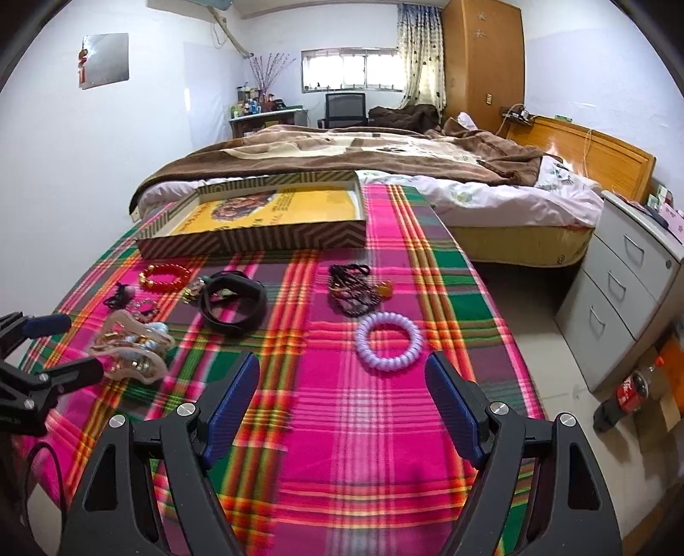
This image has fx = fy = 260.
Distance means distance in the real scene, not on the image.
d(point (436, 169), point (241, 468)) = 980 millimeters.
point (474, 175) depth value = 802 millimeters.
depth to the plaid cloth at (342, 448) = 130 millimeters.
